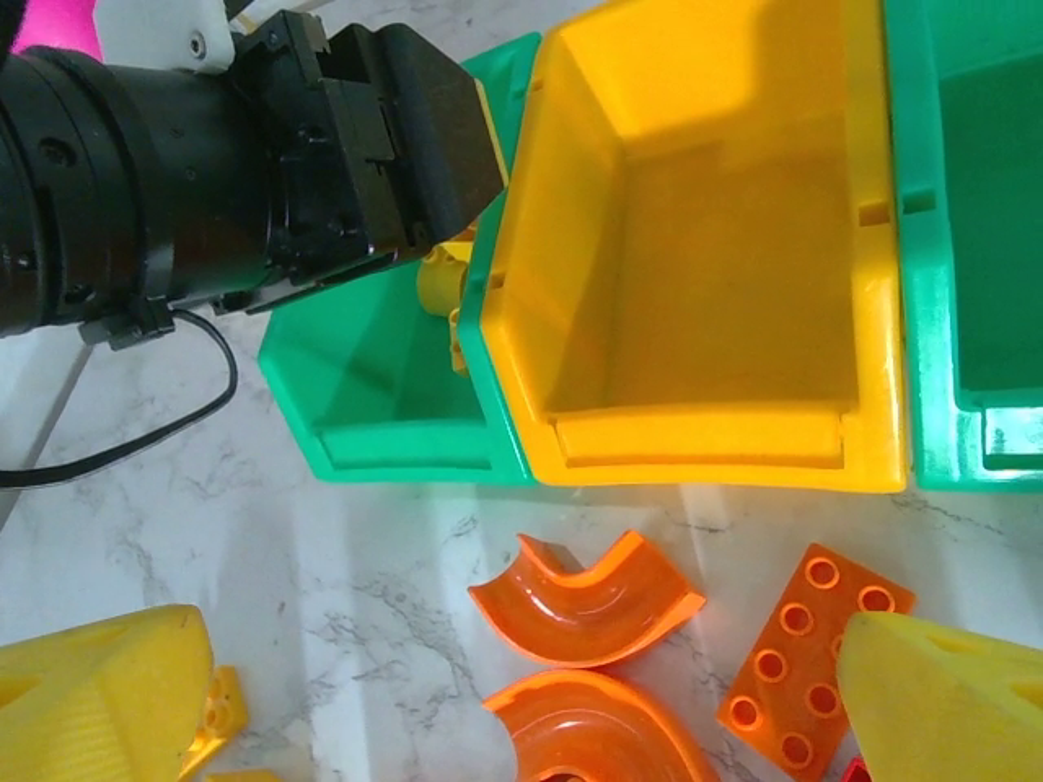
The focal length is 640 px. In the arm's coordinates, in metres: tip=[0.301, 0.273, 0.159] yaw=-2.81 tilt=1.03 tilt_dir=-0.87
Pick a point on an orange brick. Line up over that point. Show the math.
Orange brick: pixel (784, 707)
Where the gripper would land: (751, 695)
Error right in the image ≈ 0.008 m
Error up in the image ≈ -0.004 m
Image right, in the arm's axes = (cos(yaw), sin(yaw)) = (cos(-2.81), sin(-2.81)) = (-0.946, -0.326)
Image up, in the arm's axes = (-sin(yaw), cos(yaw)) = (0.326, -0.946)
Move = error right × image right + error up × image up = 0.008 × (-0.946, -0.326) + (-0.004) × (0.326, -0.946) = (-0.009, 0.001) m
New position = tip + move = (0.301, 0.273) + (-0.009, 0.001) = (0.292, 0.274) m
Length of the move = √((-0.009)² + 0.001²) = 0.009 m
Lined up before moving (within 0.02 m)? 0.009 < 0.02, so yes
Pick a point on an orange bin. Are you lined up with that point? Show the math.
Orange bin: pixel (690, 318)
Where the gripper would land: (751, 695)
Error right in the image ≈ -0.004 m
Error up in the image ≈ 0.140 m
Image right, in the arm's axes = (cos(yaw), sin(yaw)) = (cos(-2.81), sin(-2.81)) = (-0.946, -0.326)
Image up, in the arm's axes = (-sin(yaw), cos(yaw)) = (0.326, -0.946)
Move = error right × image right + error up × image up = -0.004 × (-0.946, -0.326) + 0.140 × (0.326, -0.946) = (0.049, -0.131) m
New position = tip + move = (0.301, 0.273) + (0.049, -0.131) = (0.350, 0.142) m
Length of the move = √(0.049² + (-0.131)²) = 0.140 m
Lined up (within 0.02 m)? 0.140 ≥ 0.02, so no
